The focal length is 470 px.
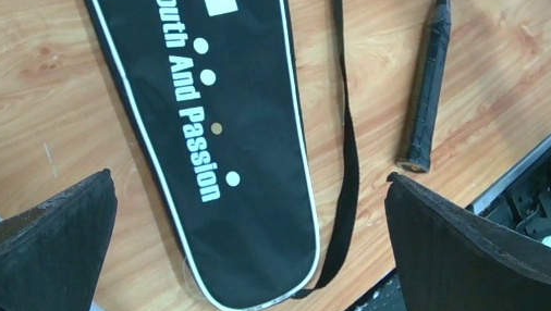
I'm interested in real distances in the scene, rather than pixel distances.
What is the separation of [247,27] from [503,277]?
1.026ft

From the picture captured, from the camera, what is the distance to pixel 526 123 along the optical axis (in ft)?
1.847

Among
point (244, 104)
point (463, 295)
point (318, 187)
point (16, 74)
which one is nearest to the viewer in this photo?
point (463, 295)

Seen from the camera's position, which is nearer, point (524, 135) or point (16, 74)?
point (16, 74)

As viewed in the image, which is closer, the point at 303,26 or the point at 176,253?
the point at 176,253

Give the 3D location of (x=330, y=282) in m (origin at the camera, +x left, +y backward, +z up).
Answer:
(-0.045, -0.398, -0.104)

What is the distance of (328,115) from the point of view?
418 millimetres

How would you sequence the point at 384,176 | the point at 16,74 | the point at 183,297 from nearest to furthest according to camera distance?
the point at 16,74 → the point at 183,297 → the point at 384,176

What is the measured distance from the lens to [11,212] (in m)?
0.286

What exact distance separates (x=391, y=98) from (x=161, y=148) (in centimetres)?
23.9

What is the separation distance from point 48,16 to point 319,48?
0.738 feet

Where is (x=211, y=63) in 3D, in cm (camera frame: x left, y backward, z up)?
(4.8, -34.8, 6.9)

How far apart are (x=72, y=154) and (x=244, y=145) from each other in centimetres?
12.1

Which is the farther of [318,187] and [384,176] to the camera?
[384,176]

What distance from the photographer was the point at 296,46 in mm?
408

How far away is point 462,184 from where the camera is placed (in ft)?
1.618

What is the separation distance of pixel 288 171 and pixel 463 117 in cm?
24.3

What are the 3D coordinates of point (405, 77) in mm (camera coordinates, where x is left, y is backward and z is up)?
(-129, -470, 78)

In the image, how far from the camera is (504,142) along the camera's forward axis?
538 mm

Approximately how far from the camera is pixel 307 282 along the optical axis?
1.177 ft

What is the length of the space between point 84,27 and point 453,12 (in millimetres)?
394

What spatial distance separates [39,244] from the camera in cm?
9.4

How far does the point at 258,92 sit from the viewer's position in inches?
14.34
